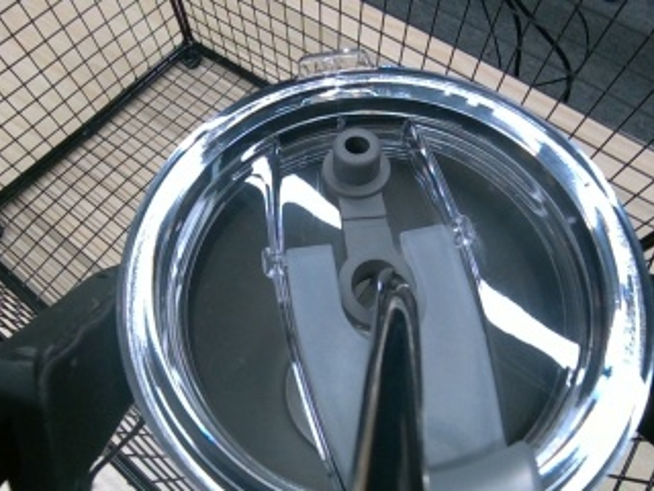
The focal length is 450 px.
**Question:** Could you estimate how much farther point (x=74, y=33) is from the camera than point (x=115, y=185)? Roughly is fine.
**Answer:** 57 millimetres

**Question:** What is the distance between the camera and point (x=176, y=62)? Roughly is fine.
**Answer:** 333 millimetres

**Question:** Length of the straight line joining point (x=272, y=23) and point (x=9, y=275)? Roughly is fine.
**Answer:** 258 millimetres

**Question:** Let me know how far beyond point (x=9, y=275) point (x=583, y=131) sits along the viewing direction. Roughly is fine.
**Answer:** 54 millimetres

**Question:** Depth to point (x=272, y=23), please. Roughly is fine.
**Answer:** 351 millimetres

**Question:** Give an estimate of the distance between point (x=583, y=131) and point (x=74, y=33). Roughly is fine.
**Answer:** 392 millimetres

